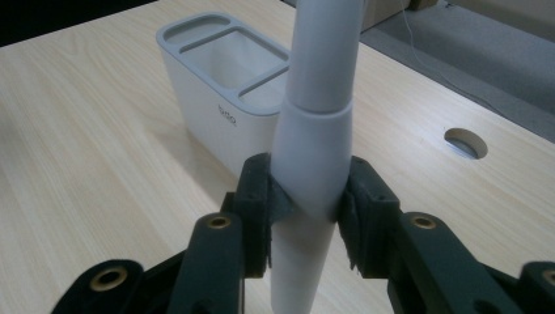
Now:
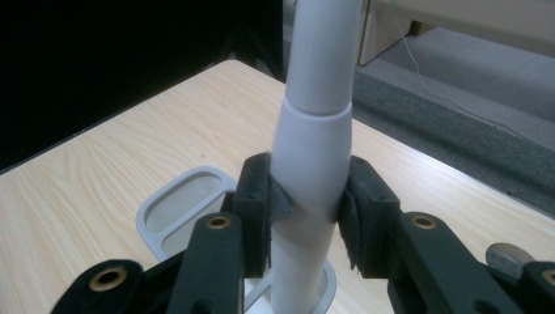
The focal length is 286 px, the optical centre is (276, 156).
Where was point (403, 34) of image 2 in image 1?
[404, 7]
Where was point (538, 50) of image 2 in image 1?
[526, 28]
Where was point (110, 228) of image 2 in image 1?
[118, 91]
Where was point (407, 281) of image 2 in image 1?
on the gripper
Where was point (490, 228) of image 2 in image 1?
[453, 118]
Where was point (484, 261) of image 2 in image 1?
[444, 138]
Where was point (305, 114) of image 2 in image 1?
moved
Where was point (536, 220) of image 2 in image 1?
[491, 116]
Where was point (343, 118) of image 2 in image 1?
on the gripper
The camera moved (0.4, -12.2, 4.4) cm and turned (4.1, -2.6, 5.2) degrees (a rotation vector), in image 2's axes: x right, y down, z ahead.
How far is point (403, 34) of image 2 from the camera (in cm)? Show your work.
Same point in image 1: (404, 7)
Lens distortion: small
With the camera's turn undone = (404, 7) rotated by (-4.1, 2.6, -5.2) degrees = (402, 18)
Shift in y = 18 - 34 = -16 px
Pixels from centre = 18 - 156 = -138 px
Depth = (focal length * move down - pixels from centre * move ahead) / shift = (286 * (-12.2) - (-138) * 4.4) / (-16) = (-3489.2 - (-607.2)) / (-16) = -2882 / (-16) = 180.1 cm
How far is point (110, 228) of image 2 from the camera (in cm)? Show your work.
Same point in image 1: (118, 91)
Lens distortion: small
With the camera's turn undone = (118, 91) rotated by (-4.1, 2.6, -5.2) degrees = (132, 127)
Shift in y = 127 - 228 = -101 px
Pixels from centre = 127 - 156 = -29 px
Depth = (focal length * move down - pixels from centre * move ahead) / shift = (286 * (-12.2) - (-29) * 4.4) / (-101) = (-3489.2 - (-127.6)) / (-101) = -3361.6 / (-101) = 33.3 cm
